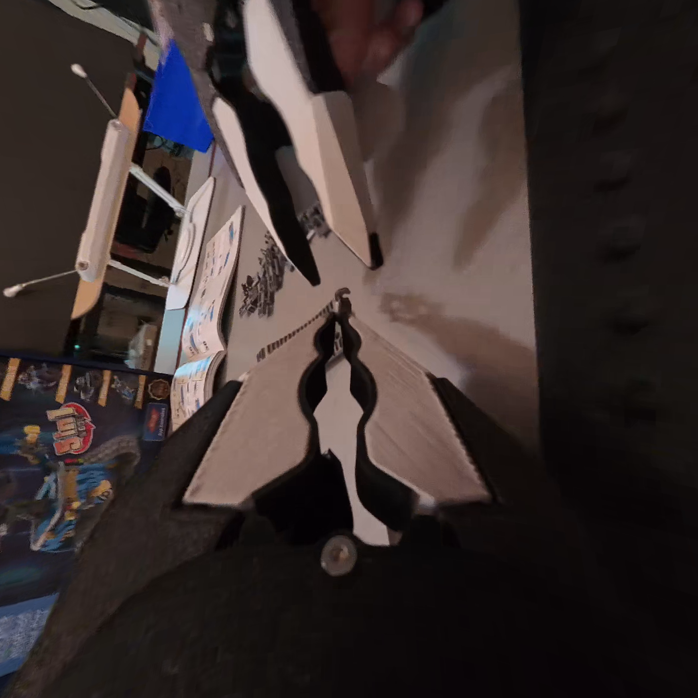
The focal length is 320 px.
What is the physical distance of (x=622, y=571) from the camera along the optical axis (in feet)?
0.26

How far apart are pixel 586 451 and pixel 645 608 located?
3.4 centimetres

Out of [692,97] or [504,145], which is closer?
[692,97]

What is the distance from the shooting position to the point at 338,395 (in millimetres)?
198

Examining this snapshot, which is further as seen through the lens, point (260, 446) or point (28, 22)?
point (28, 22)

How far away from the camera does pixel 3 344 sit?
0.39 m

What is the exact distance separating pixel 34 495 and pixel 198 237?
40.1cm

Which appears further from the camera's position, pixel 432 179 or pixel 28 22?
pixel 28 22

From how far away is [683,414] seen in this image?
0.247ft

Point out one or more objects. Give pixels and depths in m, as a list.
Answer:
- printed toy box [48, 453]: 0.367 m

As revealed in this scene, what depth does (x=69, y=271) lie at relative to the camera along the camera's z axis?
1.346ft

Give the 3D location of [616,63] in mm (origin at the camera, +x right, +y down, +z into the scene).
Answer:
(82, -87, 99)

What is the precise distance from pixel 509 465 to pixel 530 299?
0.08 metres

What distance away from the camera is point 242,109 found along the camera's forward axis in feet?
0.49

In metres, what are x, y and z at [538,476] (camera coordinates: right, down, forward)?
(0.040, 0.027, 0.069)

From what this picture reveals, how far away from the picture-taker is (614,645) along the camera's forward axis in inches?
1.82

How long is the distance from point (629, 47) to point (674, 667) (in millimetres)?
161

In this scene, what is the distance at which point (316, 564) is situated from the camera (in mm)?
51
